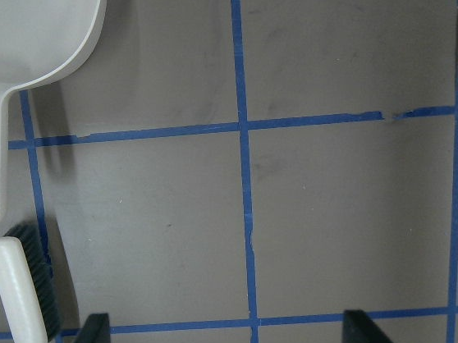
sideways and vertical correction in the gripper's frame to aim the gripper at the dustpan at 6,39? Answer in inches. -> 8.7 in to the left, then 7.5 in up
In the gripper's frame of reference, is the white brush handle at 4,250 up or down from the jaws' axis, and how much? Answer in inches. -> 1.4 in down
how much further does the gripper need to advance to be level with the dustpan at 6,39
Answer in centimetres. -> about 27.5 cm
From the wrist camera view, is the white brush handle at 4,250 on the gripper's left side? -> yes
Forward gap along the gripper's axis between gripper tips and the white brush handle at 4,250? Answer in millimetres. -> about 238 mm
